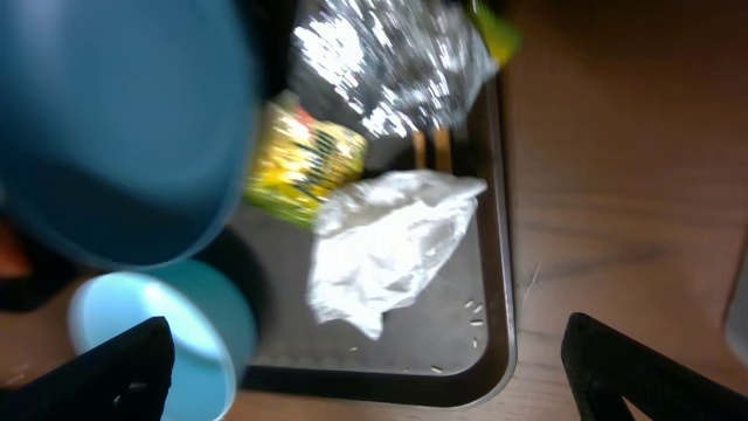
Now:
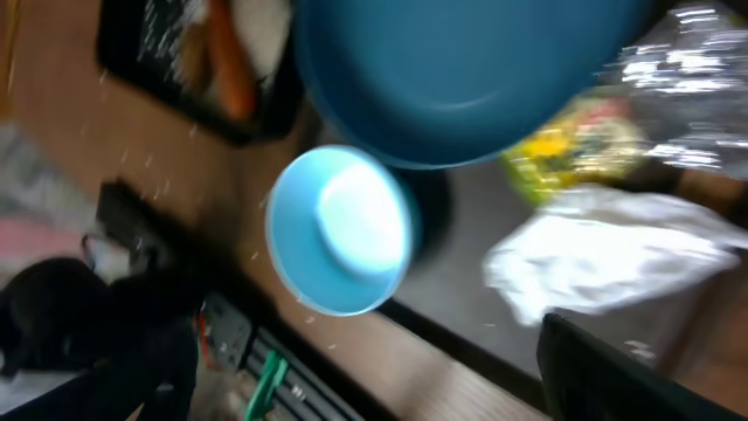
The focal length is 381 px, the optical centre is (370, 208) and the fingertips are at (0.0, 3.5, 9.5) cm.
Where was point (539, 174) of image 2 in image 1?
[295, 201]
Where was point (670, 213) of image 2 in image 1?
[414, 186]
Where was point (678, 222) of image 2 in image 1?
[424, 191]
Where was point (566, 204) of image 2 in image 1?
[329, 220]
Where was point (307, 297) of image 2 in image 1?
out of view
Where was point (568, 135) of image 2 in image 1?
[293, 152]
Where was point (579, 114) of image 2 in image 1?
[289, 128]
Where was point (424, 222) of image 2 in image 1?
[243, 289]
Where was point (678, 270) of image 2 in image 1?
[451, 233]
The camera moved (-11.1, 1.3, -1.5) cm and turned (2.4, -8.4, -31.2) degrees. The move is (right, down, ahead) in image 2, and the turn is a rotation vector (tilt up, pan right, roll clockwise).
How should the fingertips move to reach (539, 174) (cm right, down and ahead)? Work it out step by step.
In image 1: (295, 201)
Lens distortion: small
With the camera's turn undone = (295, 201) rotated by (-2.4, 8.4, 31.2) degrees = (359, 194)
Shift in x = 359 - 539 = -180 px
Pixels from centre = 359 - 370 = -11 px
Depth = (focal length * move right - pixels from centre * move ahead) / shift = (381 * (-11.1) - (-11) * (-1.5)) / (-180) = (-4229.1 - 16.5) / (-180) = -4245.6 / (-180) = 23.6 cm
Right of the camera = (x - centre x) * depth / focal length = (539 - 370) * 23.6 / 381 = 10.5 cm
Down from the camera = (y - centre y) * depth / focal length = (174 - 208) * 23.6 / 381 = -2.1 cm
Offset = (right, down, depth) - fingertips = (10.5, -2.1, 23.6) - (0.0, 3.5, 9.5) = (10.5, -5.6, 14.1) cm
Between the fingers? no
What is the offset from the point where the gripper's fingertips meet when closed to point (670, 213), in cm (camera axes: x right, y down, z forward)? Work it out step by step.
In image 1: (414, 186)
Lens distortion: small
With the camera's turn undone = (414, 186) rotated by (-2.4, 8.4, 31.2) degrees = (470, 243)
Shift in x = 470 - 670 = -200 px
Pixels from centre = 470 - 370 = 100 px
Depth = (focal length * move right - pixels from centre * move ahead) / shift = (381 * (-11.1) - 100 * (-1.5)) / (-200) = (-4229.1 - (-150)) / (-200) = -4079.1 / (-200) = 20.4 cm
Right of the camera ~ 16.3 cm
Down from the camera ~ 0.2 cm
Offset = (right, down, depth) - fingertips = (16.3, 0.2, 20.4) - (0.0, 3.5, 9.5) = (16.3, -3.3, 10.9) cm
Between the fingers? no
